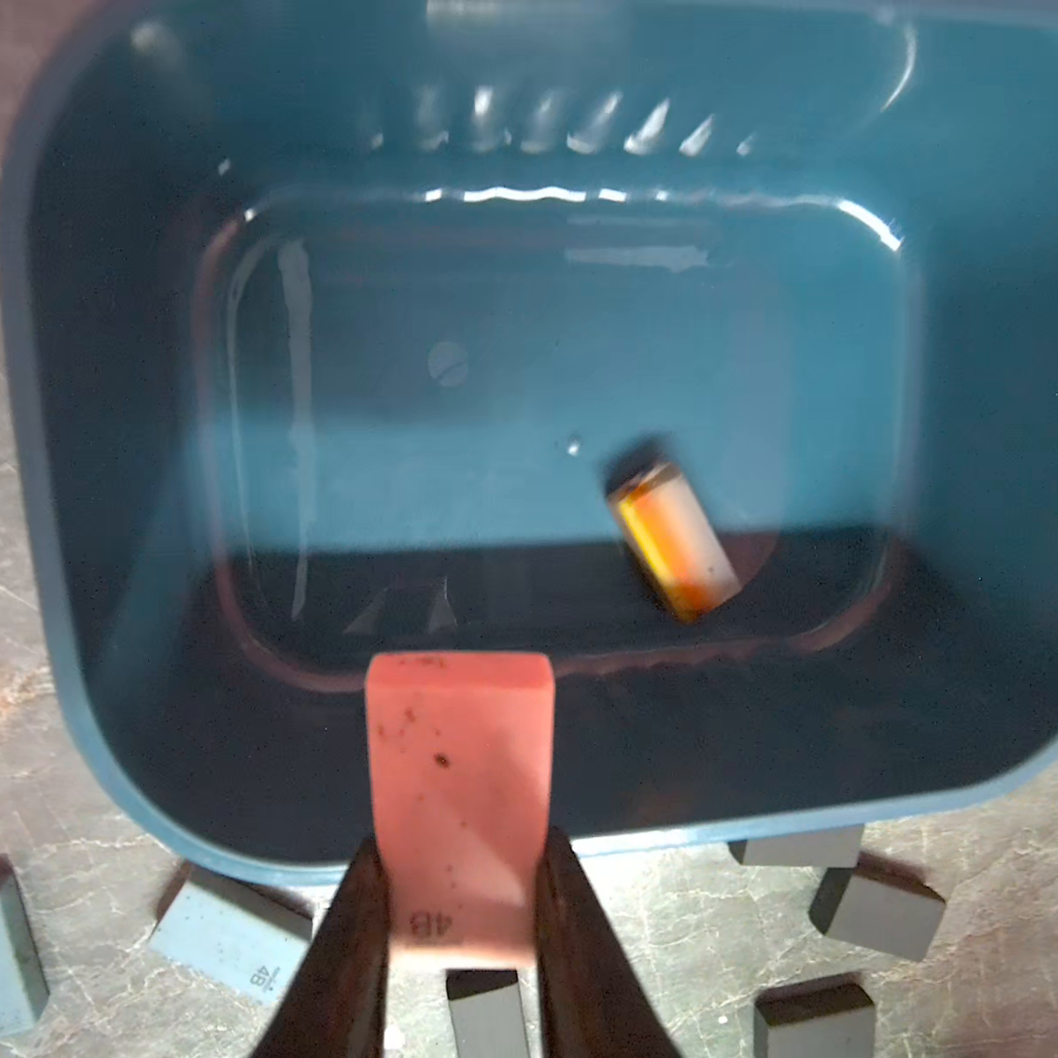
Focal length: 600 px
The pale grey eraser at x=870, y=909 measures 28 millimetres across.
